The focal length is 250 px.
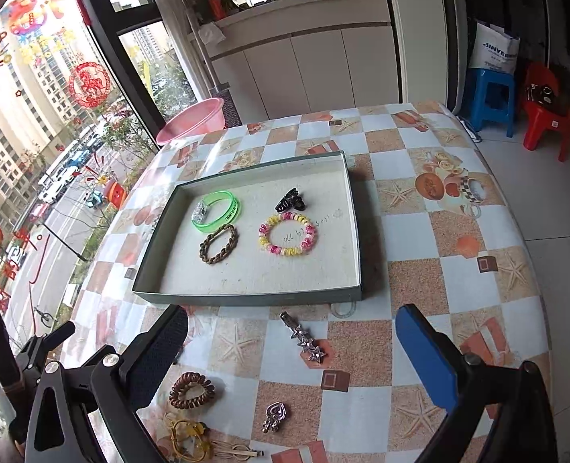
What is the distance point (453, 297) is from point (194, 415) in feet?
0.989

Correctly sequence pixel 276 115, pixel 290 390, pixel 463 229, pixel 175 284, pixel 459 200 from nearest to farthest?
1. pixel 290 390
2. pixel 463 229
3. pixel 459 200
4. pixel 175 284
5. pixel 276 115

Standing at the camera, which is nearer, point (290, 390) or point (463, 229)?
point (290, 390)

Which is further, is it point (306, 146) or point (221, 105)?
point (221, 105)

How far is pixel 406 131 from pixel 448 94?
1.136 m

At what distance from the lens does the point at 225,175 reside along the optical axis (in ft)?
1.264

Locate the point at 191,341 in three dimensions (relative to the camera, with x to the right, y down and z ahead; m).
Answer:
(-0.111, 0.129, 0.257)

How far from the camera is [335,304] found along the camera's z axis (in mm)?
241

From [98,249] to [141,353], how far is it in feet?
1.581

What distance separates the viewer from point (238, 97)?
141.7 centimetres

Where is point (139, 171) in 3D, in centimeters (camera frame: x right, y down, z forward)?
(-75.7, -31.6, 109.8)

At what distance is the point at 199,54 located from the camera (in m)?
1.177

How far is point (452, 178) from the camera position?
28.5 cm

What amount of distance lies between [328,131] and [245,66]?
3.888 ft

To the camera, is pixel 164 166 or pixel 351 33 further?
pixel 351 33

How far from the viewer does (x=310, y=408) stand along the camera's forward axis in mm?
183

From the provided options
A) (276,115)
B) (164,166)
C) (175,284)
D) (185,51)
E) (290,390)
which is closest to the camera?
(290,390)

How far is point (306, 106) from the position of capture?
144.7 cm

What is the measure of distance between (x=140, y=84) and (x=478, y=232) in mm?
1436

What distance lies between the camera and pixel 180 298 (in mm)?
267

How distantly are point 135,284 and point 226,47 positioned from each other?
56.59 inches

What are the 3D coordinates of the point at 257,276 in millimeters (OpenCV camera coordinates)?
(-32, 53, 283)

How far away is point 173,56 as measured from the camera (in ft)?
3.925
